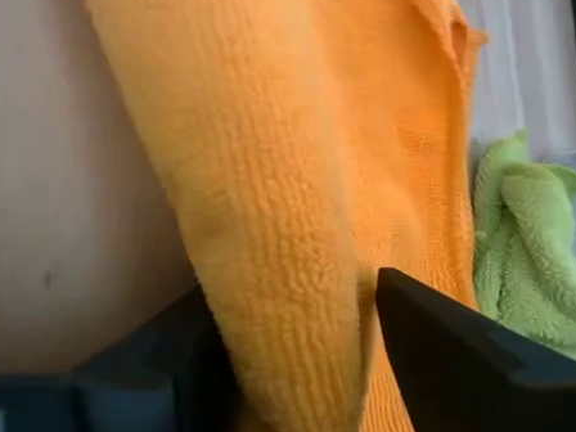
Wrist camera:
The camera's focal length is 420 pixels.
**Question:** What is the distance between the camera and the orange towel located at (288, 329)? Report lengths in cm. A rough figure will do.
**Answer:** The depth is 7 cm.

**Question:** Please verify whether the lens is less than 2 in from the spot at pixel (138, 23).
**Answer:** no

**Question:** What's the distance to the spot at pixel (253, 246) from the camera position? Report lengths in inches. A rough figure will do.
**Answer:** About 3 in.

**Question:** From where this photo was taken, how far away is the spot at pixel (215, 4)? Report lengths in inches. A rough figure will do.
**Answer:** Close to 3 in.

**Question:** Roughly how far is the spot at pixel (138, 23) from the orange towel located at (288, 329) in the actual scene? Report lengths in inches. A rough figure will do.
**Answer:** Around 2 in, point to point.

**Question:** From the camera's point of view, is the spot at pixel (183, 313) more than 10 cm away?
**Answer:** no

